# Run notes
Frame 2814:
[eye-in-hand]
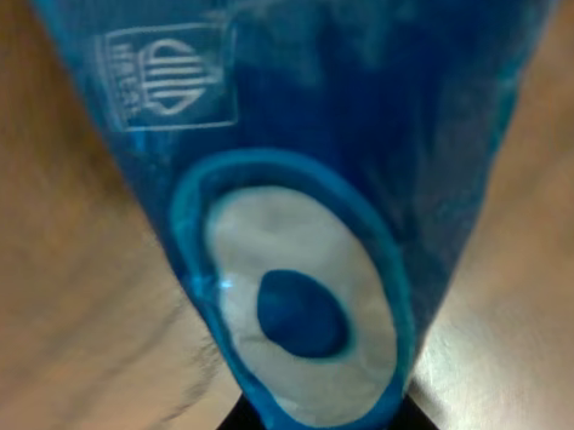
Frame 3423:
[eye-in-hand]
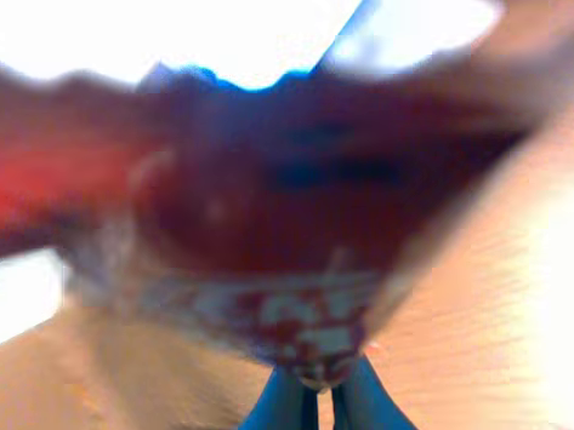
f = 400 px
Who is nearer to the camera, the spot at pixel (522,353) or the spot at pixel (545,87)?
spot at pixel (545,87)

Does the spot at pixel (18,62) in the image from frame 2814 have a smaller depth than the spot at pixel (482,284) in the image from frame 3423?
yes

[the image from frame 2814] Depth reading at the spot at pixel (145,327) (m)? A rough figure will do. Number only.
0.11

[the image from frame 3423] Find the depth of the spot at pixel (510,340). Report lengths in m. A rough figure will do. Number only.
0.20

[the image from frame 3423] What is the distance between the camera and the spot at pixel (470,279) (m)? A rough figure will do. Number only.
0.20

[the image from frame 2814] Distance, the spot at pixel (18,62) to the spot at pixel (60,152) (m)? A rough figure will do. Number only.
0.02

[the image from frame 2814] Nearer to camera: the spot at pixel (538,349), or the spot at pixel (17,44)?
spot at pixel (17,44)

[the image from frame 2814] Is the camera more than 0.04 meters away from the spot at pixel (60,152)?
yes

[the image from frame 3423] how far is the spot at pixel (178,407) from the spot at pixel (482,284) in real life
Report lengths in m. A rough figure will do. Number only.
0.45

